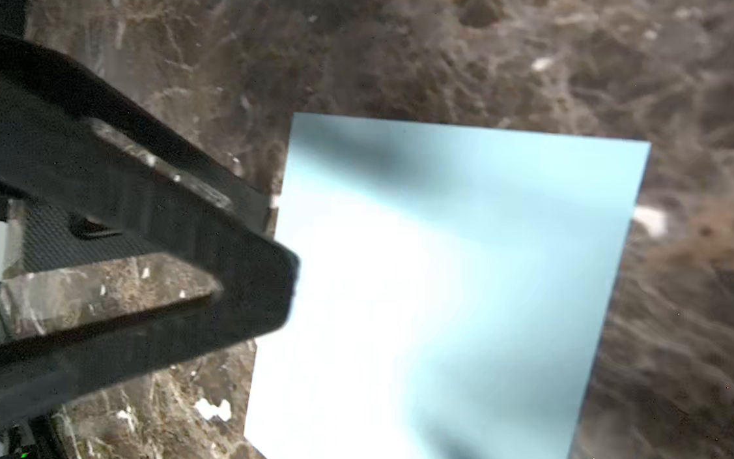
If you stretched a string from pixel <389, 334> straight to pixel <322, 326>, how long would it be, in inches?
1.2
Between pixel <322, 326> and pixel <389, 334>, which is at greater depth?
pixel <322, 326>
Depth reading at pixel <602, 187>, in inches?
3.5
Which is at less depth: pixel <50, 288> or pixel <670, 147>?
pixel <670, 147>
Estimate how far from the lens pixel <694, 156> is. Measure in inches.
3.0
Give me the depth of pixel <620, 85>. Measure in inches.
3.5
